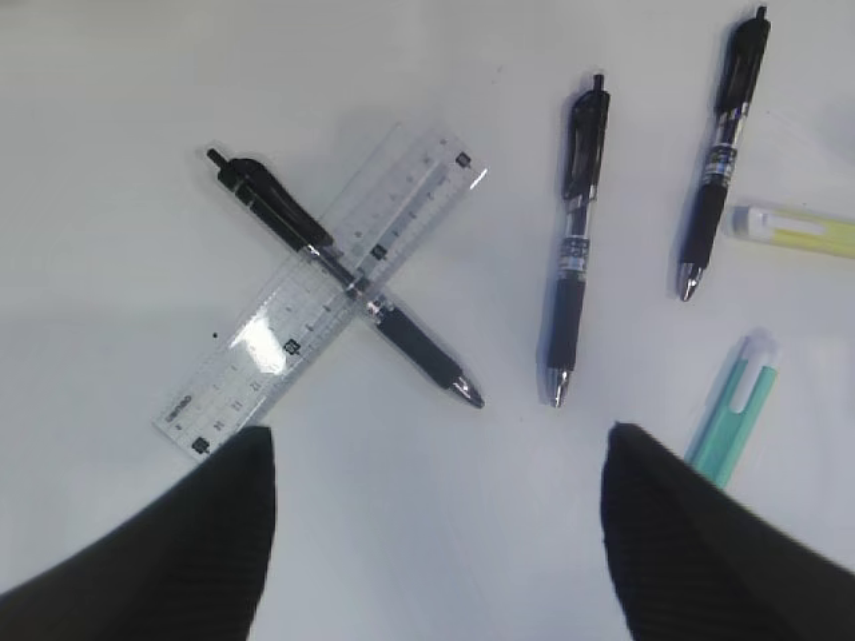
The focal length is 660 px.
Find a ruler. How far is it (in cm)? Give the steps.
Position in the image: (417, 174)
Opposite edges: (283, 263), (351, 319)
Apparent size = √((351 − 283)² + (319 − 263)²) = 88 px
Physical size ≈ 3.5 cm
Depth = focal length × physical size / apparent size = 660 × 3.5 / 88 = 26.2 cm
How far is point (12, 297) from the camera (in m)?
0.243
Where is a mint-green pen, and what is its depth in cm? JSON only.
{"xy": [714, 457], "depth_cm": 28.3}
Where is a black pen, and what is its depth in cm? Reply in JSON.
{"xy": [750, 39], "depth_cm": 30.7}
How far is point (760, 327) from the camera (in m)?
0.302
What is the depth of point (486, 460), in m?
0.271
